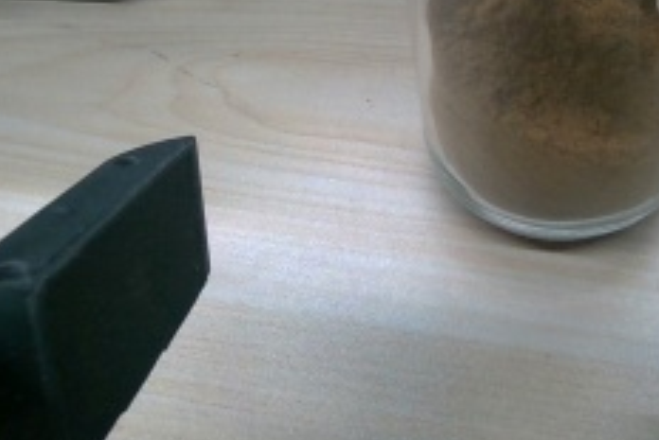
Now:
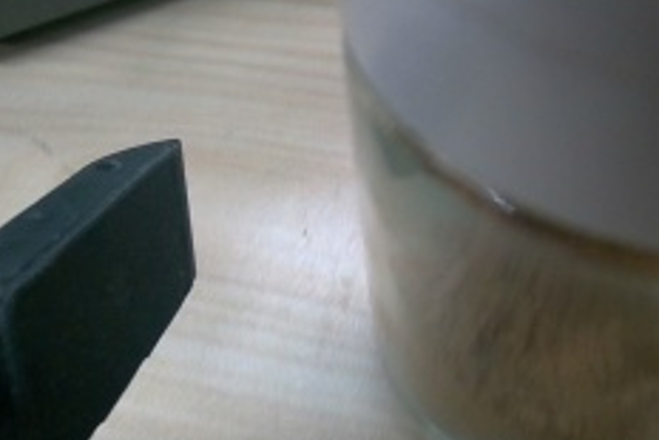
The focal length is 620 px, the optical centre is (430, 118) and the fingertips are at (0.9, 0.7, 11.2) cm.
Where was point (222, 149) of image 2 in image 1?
[300, 48]
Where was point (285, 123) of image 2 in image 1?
[348, 28]
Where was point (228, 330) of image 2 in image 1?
[314, 165]
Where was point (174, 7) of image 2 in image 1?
out of view
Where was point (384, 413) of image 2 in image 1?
[437, 213]
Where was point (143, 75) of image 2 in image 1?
[232, 3]
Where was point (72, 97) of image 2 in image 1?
[179, 22]
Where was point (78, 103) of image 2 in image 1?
[184, 25]
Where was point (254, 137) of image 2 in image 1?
[324, 39]
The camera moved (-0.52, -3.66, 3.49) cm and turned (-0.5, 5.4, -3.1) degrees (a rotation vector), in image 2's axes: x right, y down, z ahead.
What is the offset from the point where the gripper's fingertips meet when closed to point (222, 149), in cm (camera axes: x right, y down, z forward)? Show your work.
Match in image 1: (300, 48)
Lens distortion: small
With the camera's turn undone = (300, 48) rotated by (0.5, -5.4, 3.1) degrees = (242, 32)
Parallax in y = 32 - 149 = -117 px
Pixels from centre = 32 - 118 = -86 px
Depth = (focal length × move down - pixels from centre × move ahead) / parallax = (620 × (-3.66) - (-86) × 3.49) / (-117) = (-2269.2 - (-300.14)) / (-117) = -1969.06 / (-117) = 16.8 cm
Right of the camera = (x - centre x) × depth / focal length = (222 - 430) × 16.8 / 620 = -5.6 cm
Down from the camera = (y - centre y) × depth / focal length = (149 - 118) × 16.8 / 620 = 0.8 cm
Offset = (right, down, depth) - fingertips = (-5.6, 0.8, 16.8) - (0.9, 0.7, 11.2) = (-6.5, 0.1, 5.6) cm
Between the fingers? no
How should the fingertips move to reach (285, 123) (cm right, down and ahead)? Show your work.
Match in image 1: (348, 28)
Lens distortion: small
With the camera's turn undone = (348, 28) rotated by (0.5, -5.4, 3.1) degrees = (293, 15)
Parallax in y = 15 - 123 = -108 px
Pixels from centre = 15 - 118 = -103 px
Depth = (focal length × move down - pixels from centre × move ahead) / parallax = (620 × (-3.66) - (-103) × 3.49) / (-108) = (-2269.2 - (-359.47)) / (-108) = -1909.73 / (-108) = 17.7 cm
Right of the camera = (x - centre x) × depth / focal length = (285 - 430) × 17.7 / 620 = -4.1 cm
Down from the camera = (y - centre y) × depth / focal length = (123 - 118) × 17.7 / 620 = 0.1 cm
Offset = (right, down, depth) - fingertips = (-4.1, 0.1, 17.7) - (0.9, 0.7, 11.2) = (-5.0, -0.6, 6.5) cm
Between the fingers? no
